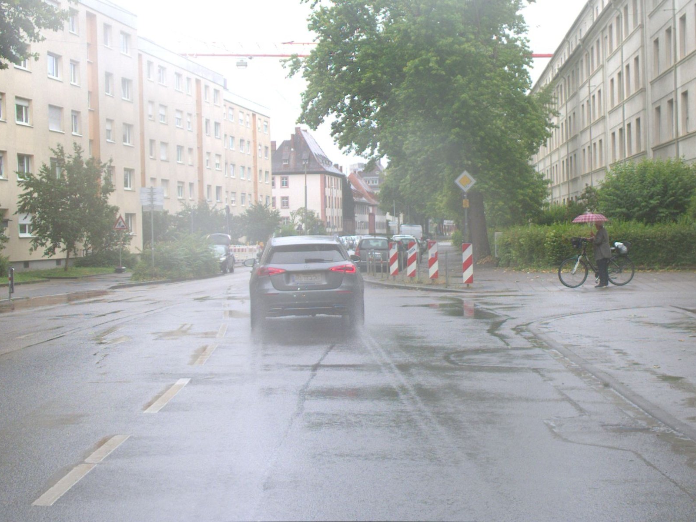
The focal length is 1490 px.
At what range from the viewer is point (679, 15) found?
6281 cm

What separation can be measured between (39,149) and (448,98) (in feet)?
73.5

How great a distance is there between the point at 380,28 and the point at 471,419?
30.2m

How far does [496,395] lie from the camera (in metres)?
37.1

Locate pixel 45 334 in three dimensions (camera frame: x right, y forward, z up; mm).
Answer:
(-4924, 24294, -1184)

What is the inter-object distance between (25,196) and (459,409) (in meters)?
39.7

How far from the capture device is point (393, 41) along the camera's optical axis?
6459 cm

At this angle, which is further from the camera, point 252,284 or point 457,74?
point 457,74

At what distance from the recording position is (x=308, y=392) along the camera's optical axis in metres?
22.2

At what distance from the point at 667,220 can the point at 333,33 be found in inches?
885

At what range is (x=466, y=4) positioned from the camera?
62.0 m

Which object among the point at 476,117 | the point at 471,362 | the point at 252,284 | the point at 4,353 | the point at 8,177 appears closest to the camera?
the point at 4,353

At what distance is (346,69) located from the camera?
64.8m

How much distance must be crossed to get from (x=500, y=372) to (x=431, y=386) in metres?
6.24

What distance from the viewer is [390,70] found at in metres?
63.4

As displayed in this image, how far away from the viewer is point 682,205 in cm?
4544

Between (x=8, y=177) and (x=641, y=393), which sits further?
(x=8, y=177)

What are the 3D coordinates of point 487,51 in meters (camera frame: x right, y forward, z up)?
(5.74, 61.21, 8.57)

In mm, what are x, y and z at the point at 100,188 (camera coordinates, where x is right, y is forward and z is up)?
(-11635, 70137, 3397)

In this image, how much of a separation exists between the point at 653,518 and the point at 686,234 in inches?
1353

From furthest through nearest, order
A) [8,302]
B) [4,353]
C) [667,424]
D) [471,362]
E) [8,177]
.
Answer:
[8,177], [8,302], [471,362], [4,353], [667,424]

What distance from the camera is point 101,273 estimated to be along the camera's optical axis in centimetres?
7014

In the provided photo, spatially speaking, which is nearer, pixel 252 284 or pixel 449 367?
pixel 252 284
